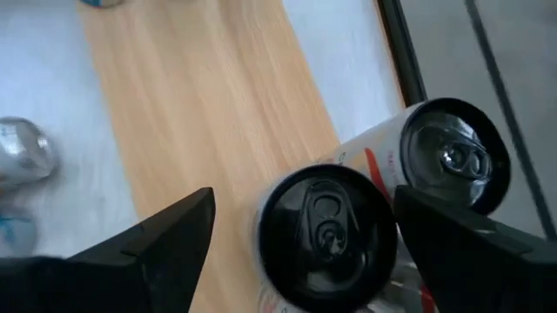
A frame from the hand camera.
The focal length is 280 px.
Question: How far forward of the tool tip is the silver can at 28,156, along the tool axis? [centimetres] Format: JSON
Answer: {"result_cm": 11.3}

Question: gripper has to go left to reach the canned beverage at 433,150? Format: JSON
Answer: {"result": false}

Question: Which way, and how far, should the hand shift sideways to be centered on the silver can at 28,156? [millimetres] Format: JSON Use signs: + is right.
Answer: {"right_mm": -210}

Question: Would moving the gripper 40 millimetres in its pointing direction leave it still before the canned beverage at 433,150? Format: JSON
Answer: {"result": false}

